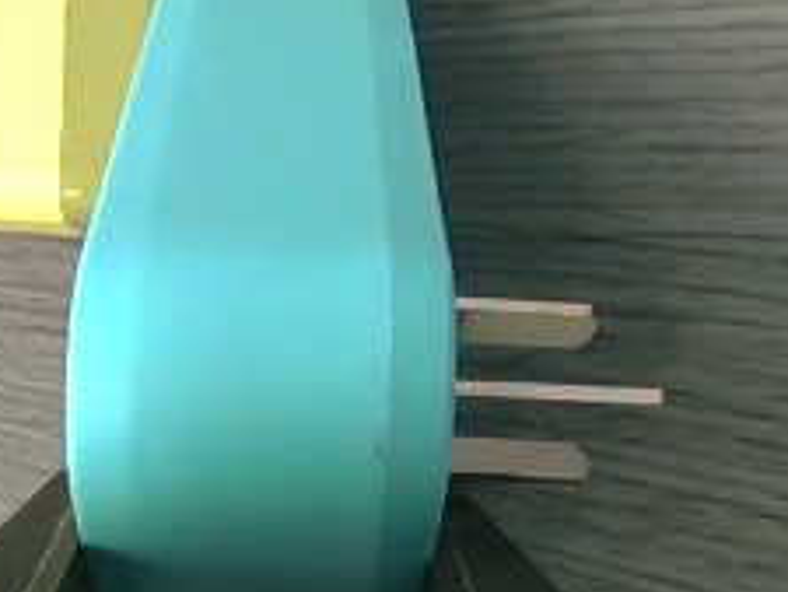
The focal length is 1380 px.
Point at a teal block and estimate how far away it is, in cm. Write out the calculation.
Position in the image: (257, 281)
Endpoints: (68, 388), (450, 388)
Apparent size = 450 - 68 = 382 px
True size: about 3.1 cm
Depth = focal length * true size / apparent size = 1380 * 3.1 / 382 = 11.2 cm
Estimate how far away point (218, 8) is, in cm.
15.2
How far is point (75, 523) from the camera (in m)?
0.13
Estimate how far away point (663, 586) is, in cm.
18.1
